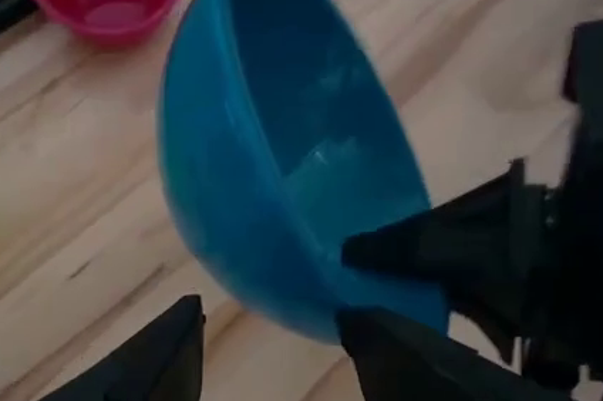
Gripper vs the bowl at pixel <113, 12> in the camera picture: move up or move down to point straight at it? Answer in JSON.
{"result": "up"}
What lateral offset separates the bowl at pixel <113, 12> from the gripper's fingertips? Give it in metres. Answer in JSON. Positive means right.
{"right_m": -0.125}
Along the approach direction, how far is the bowl at pixel <113, 12> past the fingertips? Give it in metres. Answer in JSON.
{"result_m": 0.342}
